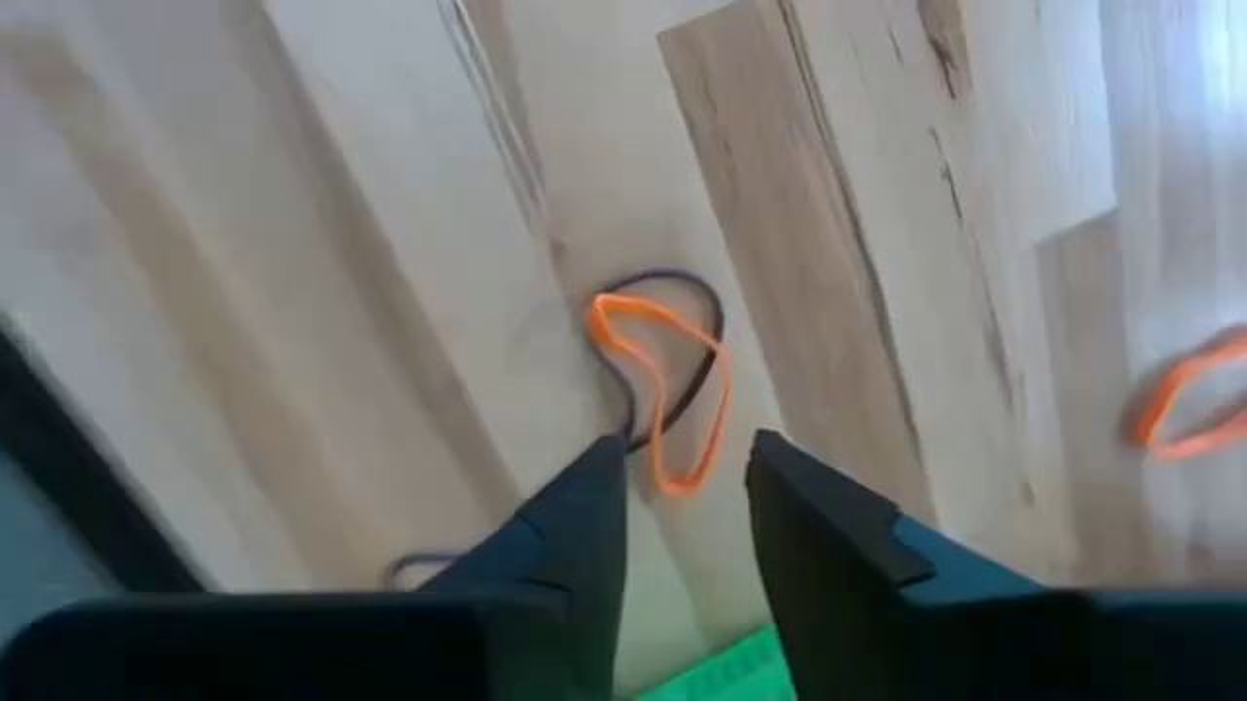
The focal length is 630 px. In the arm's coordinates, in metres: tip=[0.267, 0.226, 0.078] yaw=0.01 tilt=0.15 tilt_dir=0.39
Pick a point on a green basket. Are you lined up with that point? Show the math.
Green basket: at (755, 661)
Spot straight below the gripper: (632, 328)
Offset right in the image ≈ 0.042 m
Offset up in the image ≈ -0.117 m
Image right, in the arm's axes = (cos(yaw), sin(yaw)) = (cos(0.01), sin(0.01)) = (1.000, 0.010)
Image up, in the arm's axes = (-sin(yaw), cos(yaw)) = (-0.010, 1.000)
Move = offset right * image right + offset up * image up = 0.042 * (1.000, 0.010) + (-0.117) * (-0.010, 1.000) = (0.043, -0.117) m
Goal = tip + move = (0.267, 0.226) + (0.043, -0.117) = (0.310, 0.109) m
Length of the move = sqrt(0.043^2 + (-0.117)^2) = 0.125 m
Lined up (within 0.02 m)? 0.125 >= 0.02, so no
